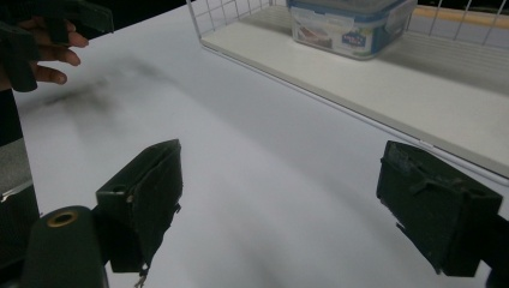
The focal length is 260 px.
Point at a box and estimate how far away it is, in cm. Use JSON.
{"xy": [348, 33], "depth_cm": 26.6}
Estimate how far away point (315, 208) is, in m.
0.181
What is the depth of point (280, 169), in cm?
21.1
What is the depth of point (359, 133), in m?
0.226
